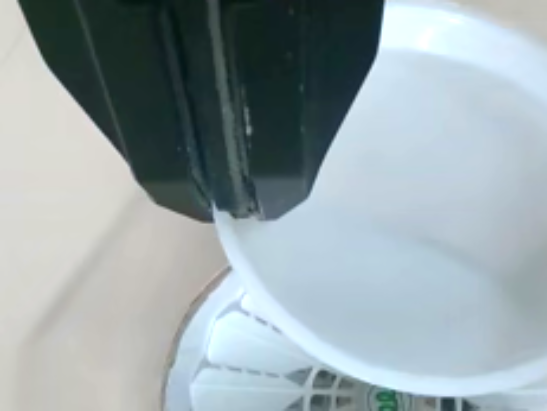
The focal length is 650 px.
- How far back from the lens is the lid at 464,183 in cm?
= 11.0
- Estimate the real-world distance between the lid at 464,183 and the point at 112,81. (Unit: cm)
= 6.7
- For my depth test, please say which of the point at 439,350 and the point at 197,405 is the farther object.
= point at 197,405
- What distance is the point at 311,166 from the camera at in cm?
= 7.9
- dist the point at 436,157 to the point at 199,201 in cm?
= 4.8
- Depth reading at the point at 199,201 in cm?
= 8.5
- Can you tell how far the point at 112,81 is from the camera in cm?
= 6.5
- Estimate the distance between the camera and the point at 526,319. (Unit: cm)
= 9.3
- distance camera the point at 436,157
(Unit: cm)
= 11.2
